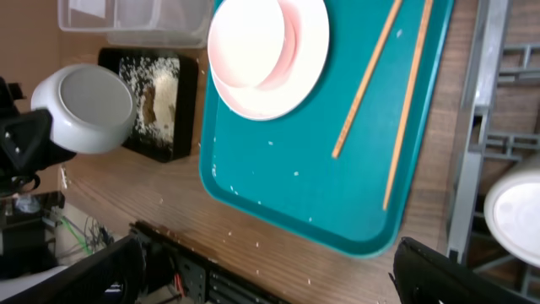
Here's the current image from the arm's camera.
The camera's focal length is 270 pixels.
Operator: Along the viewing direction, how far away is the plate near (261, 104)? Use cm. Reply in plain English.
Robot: I'd estimate 36.8 centimetres.
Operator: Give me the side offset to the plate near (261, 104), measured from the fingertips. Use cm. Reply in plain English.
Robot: 1.0 centimetres left or so.
